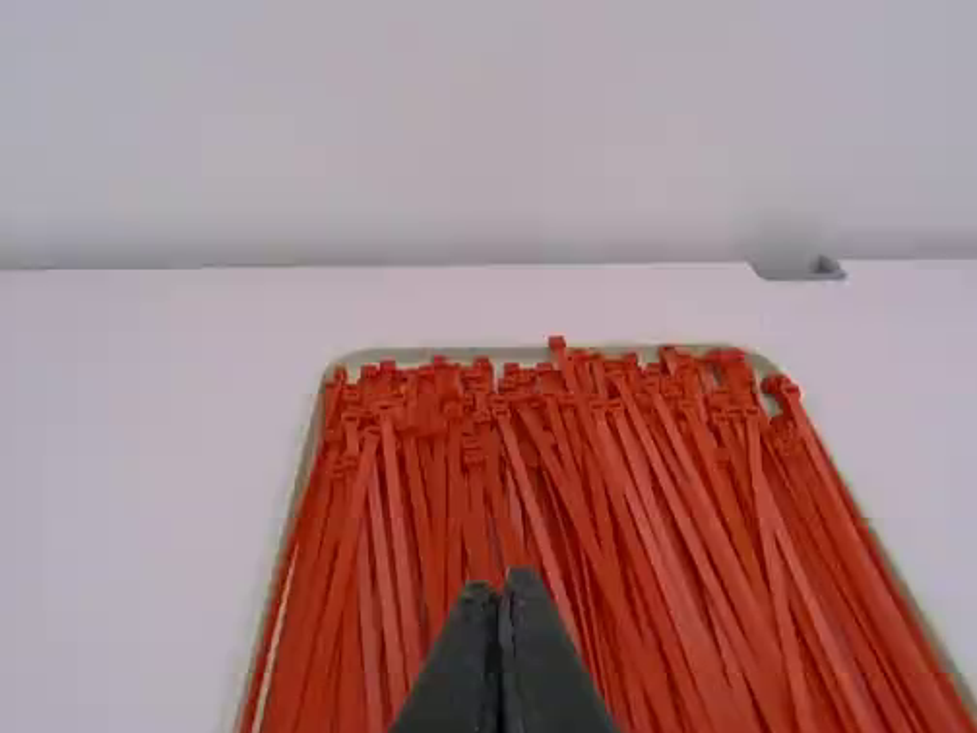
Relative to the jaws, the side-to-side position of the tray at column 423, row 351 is 4.4 cm to the left.
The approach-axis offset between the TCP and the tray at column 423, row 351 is 33.1 cm.
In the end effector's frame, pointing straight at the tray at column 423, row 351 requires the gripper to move down.
